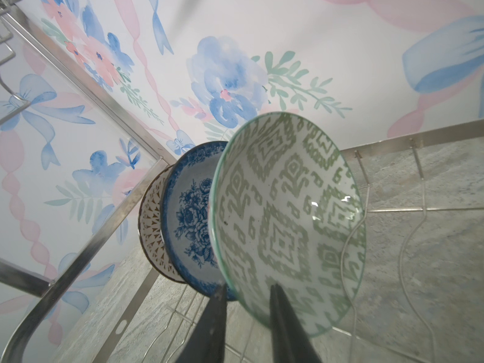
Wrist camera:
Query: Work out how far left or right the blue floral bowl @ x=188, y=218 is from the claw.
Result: left: 5.4 centimetres
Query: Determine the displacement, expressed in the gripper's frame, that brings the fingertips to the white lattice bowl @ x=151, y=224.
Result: left: 8.9 centimetres, down: 2.7 centimetres, forward: 8.3 centimetres
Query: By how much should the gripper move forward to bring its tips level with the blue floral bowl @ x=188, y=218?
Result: about 8.0 centimetres
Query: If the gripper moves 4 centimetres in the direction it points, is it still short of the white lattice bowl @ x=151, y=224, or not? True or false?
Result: true
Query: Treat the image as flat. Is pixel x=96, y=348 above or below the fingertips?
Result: below
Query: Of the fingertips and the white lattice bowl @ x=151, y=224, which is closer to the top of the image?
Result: the white lattice bowl @ x=151, y=224
